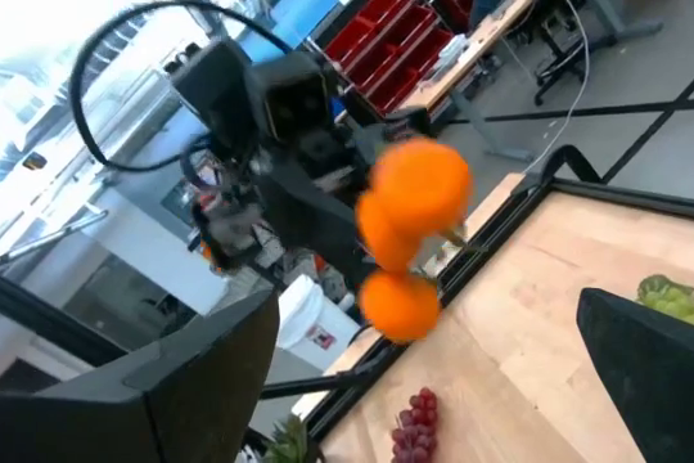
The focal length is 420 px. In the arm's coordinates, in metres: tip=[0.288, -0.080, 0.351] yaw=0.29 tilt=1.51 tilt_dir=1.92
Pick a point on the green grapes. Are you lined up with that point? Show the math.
Green grapes: pixel (688, 309)
Spot straight below the gripper: below the picture
Gap right in the picture ≈ 0.075 m
Gap up in the picture ≈ 0.228 m
Picture right, in the arm's axes = (cos(yaw), sin(yaw)) = (cos(0.29), sin(0.29)) = (0.958, 0.286)
Picture up, in the arm's axes = (-sin(yaw), cos(yaw)) = (-0.286, 0.958)
Move = gap right · picture right + gap up · picture up = 0.075 · (0.958, 0.286) + 0.228 · (-0.286, 0.958) = (0.007, 0.240) m
New position = tip + move = (0.288, -0.080) + (0.007, 0.240) = (0.295, 0.160) m
Distance to move = √(0.007² + 0.240²) = 0.240 m
Lined up (within 0.02 m)? 0.240 ≥ 0.02, so no
